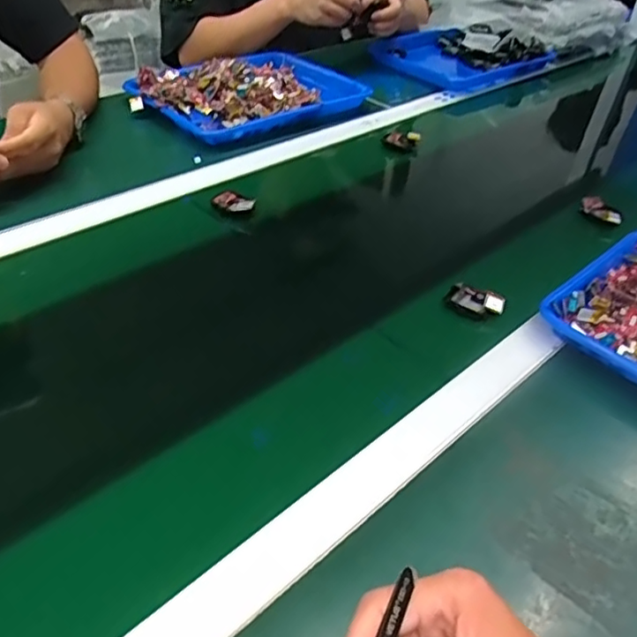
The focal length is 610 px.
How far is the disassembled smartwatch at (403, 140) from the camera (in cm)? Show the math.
Opposite edges: (382, 139), (420, 141)
Physical span ≈ 5.7 cm
Apparent span = √((420 - 382)² + (141 - 139)²) = 38 px
Depth = focal length × physical span / apparent span = 610 × 5.7 / 38 = 91.5 cm
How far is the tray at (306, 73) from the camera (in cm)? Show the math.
Opposite edges: (143, 101), (370, 90)
Physical span ≈ 35.9 cm
Apparent span = √((370 - 143)² + (101 - 90)²) = 227 px
Depth = focal length × physical span / apparent span = 610 × 35.9 / 227 = 96.5 cm
